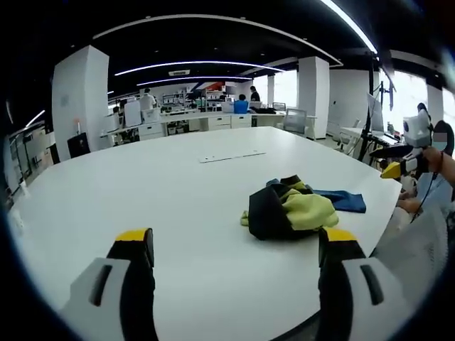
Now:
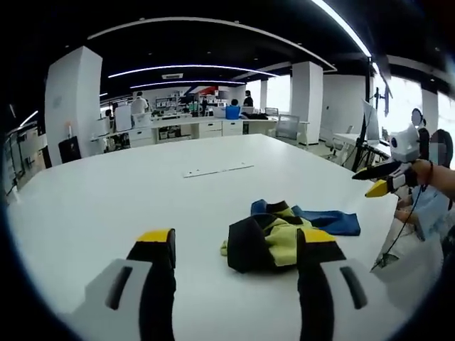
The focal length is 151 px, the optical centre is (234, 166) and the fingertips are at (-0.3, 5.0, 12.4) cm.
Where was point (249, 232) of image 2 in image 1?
[268, 201]
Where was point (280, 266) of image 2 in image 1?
[297, 230]
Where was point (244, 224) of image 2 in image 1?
[263, 193]
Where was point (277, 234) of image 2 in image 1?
[293, 201]
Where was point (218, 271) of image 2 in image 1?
[238, 241]
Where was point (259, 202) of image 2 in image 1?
[272, 181]
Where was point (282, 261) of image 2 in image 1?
[298, 225]
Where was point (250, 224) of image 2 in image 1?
[269, 193]
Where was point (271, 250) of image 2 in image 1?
[288, 215]
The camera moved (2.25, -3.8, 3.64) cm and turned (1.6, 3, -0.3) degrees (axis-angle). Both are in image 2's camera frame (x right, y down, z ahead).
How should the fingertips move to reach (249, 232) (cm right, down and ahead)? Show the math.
In image 1: (268, 201)
Lens distortion: too large to triangulate
Depth ≈ 21.9 cm
Right of the camera ≈ 2.4 cm
Down from the camera ≈ 10.4 cm
Offset = (right, down, depth) - fingertips = (2.4, 10.4, 21.9) - (-0.3, 5.0, 12.4) = (2.7, 5.4, 9.5) cm
Between the fingers? no
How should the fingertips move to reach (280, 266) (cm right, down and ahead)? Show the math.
In image 1: (297, 230)
Lens distortion: too large to triangulate
Depth ≈ 19.3 cm
Right of the camera ≈ 7.4 cm
Down from the camera ≈ 15.9 cm
Offset = (right, down, depth) - fingertips = (7.4, 15.9, 19.3) - (-0.3, 5.0, 12.4) = (7.7, 10.9, 6.9) cm
Between the fingers? no
